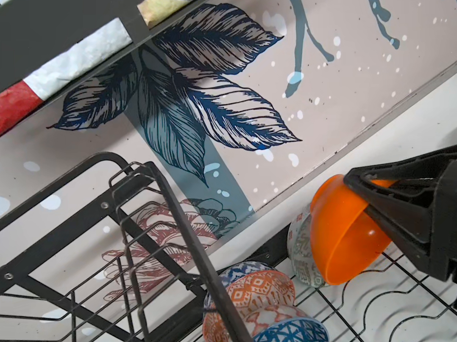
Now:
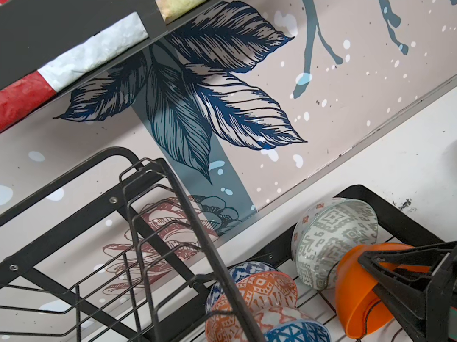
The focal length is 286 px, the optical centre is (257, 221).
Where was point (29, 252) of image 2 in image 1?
[23, 260]
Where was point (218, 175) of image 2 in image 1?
[214, 177]
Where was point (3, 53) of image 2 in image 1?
out of view
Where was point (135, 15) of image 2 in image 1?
[117, 20]
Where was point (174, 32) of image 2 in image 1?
[161, 37]
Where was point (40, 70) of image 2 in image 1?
[26, 80]
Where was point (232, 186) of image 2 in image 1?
[228, 187]
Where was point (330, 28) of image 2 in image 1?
[320, 26]
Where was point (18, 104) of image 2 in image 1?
[5, 114]
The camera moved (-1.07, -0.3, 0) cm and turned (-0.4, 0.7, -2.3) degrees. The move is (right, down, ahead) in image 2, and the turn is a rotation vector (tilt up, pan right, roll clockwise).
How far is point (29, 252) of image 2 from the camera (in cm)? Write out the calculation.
In image 1: (23, 260)
Lens distortion: small
With the camera's turn undone = (23, 260) rotated by (0.4, -0.7, 2.3) degrees = (16, 249)
Disparity in x = 16 − 29 = -13 px
Pixels from centre = 16 − 257 = -241 px
Depth = (focal length × move right − pixels from centre × move ahead) / disparity = (286 × (-1.07) − (-241) × 0) / (-13) = (-306.02 − 0) / (-13) = -306.02 / (-13) = 23.5 cm
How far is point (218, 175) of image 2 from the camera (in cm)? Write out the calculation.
In image 1: (214, 177)
Lens distortion: small
With the camera's turn undone = (214, 177) rotated by (0.4, -0.7, 2.3) degrees = (212, 173)
Disparity in x = 212 − 218 = -6 px, too small to triangulate
Depth by eye ≈ 49.3 cm
